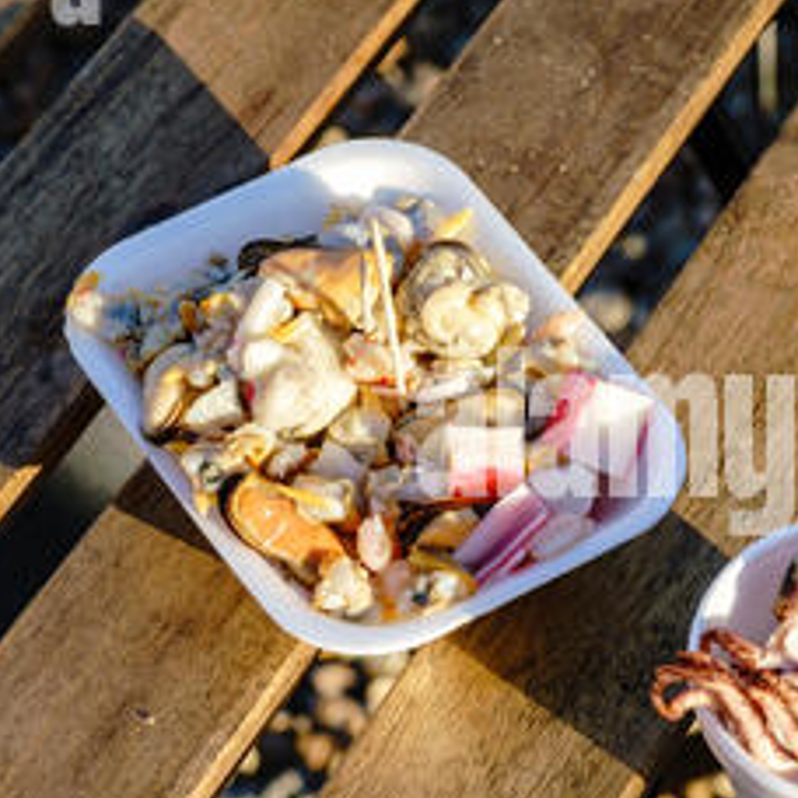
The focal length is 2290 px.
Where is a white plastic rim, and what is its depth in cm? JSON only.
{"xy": [295, 218], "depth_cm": 54.1}
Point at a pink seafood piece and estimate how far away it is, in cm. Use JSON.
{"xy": [600, 425], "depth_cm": 49.2}
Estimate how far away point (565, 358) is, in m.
0.500
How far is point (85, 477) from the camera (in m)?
0.656
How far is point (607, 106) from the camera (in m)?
0.568
